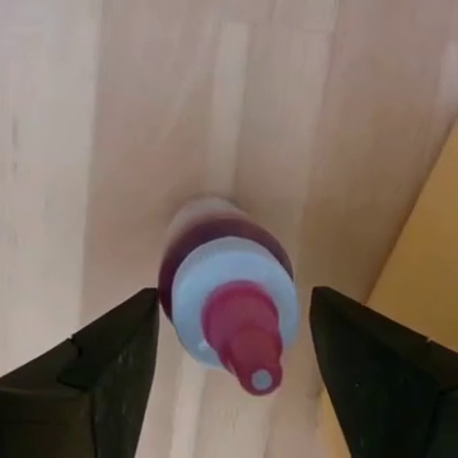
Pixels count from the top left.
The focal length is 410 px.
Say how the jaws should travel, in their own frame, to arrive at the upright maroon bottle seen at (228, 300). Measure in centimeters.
left by 0.5; up by 1.7; back by 2.8
